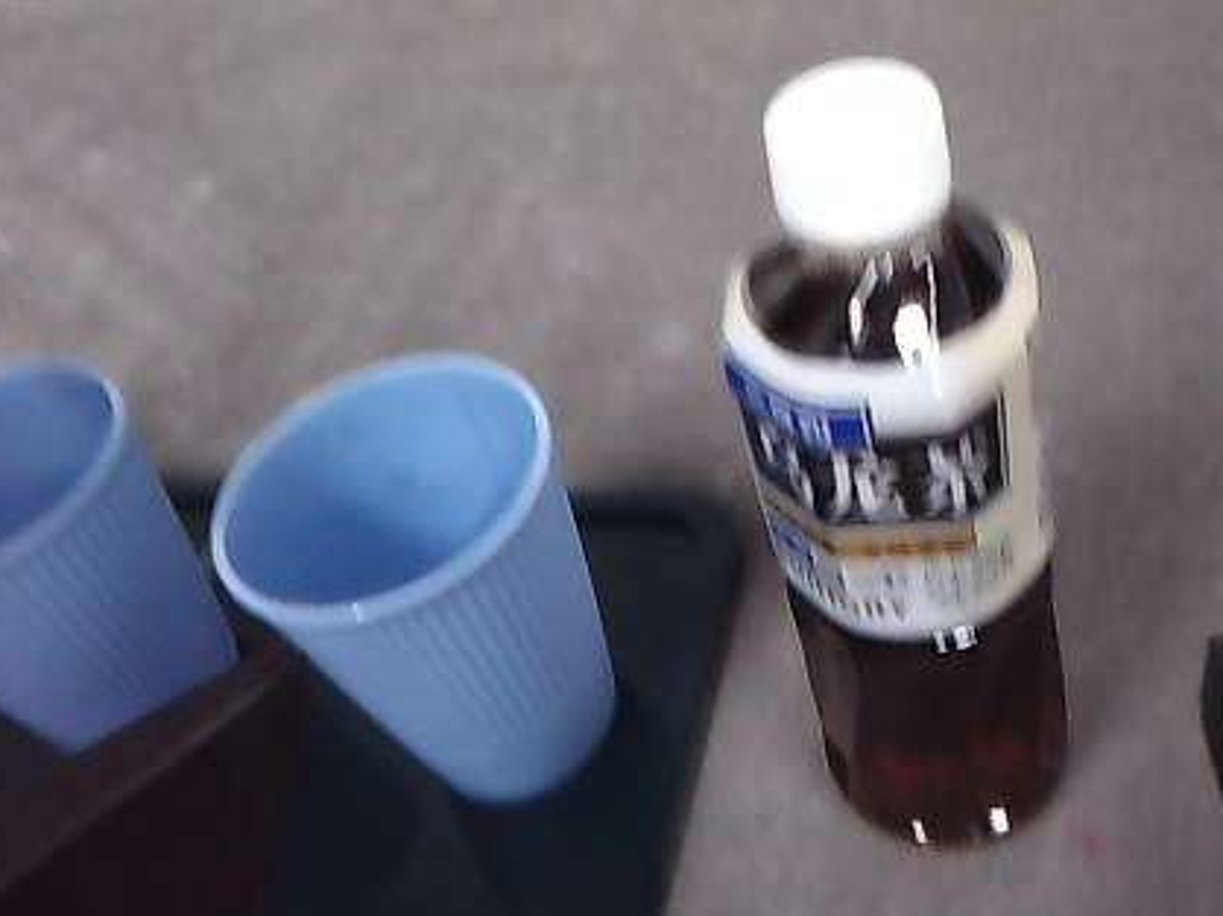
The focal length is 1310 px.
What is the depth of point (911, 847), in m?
0.337
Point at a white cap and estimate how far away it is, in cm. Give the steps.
Position in the image: (852, 127)
Endpoints: (845, 59), (870, 245)
Size in the image = sqrt((870 - 845)^2 + (245 - 59)^2) = 188 px
True size ≈ 3.2 cm
Distance from the camera = focal length * true size / size in the image = 1310 * 3.2 / 188 = 22.3 cm
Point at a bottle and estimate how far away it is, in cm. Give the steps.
Position in the image: (879, 332)
Endpoints: (753, 462), (1039, 443)
Size in the image = sqrt((1039 - 753)^2 + (462 - 443)^2) = 287 px
True size ≈ 5.3 cm
Distance from the camera = focal length * true size / size in the image = 1310 * 5.3 / 287 = 24.2 cm
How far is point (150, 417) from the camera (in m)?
0.512
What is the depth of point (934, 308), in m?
0.222
